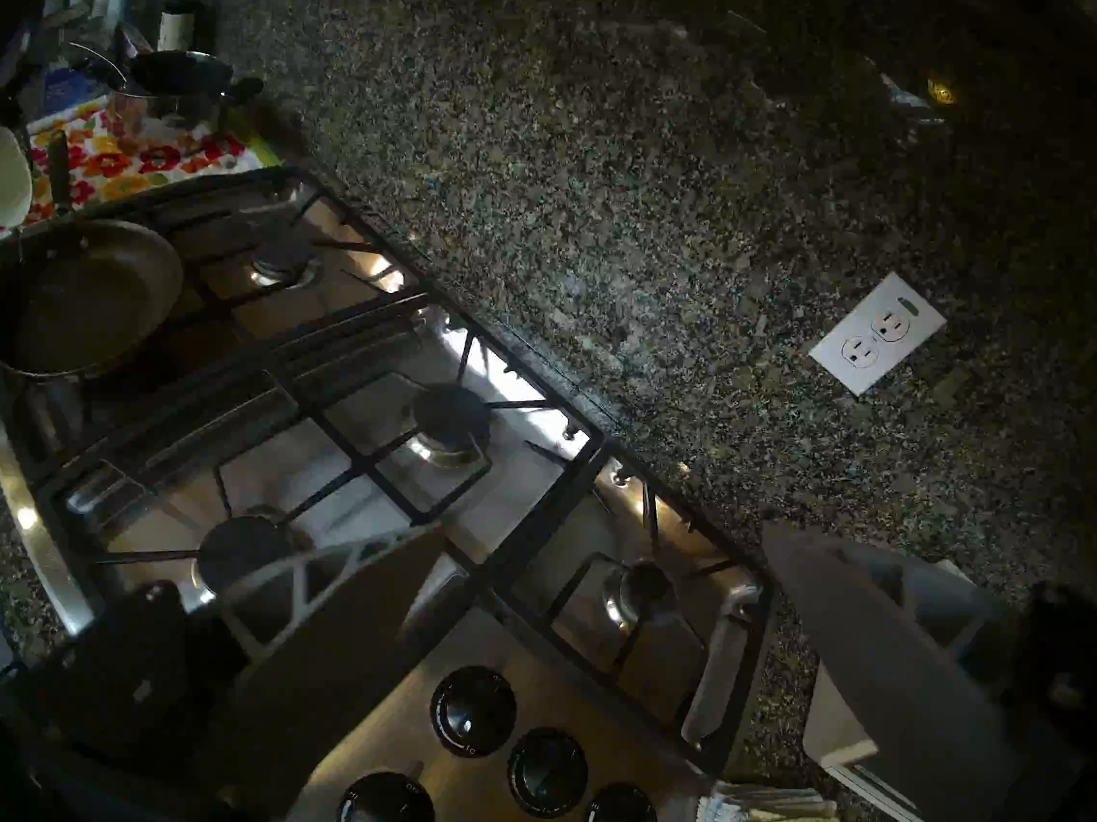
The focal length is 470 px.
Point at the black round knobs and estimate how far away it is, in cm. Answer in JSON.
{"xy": [470, 711], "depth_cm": 33.9}
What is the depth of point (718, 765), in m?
0.381
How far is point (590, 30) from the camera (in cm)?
42.8
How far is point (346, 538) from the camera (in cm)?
37.8
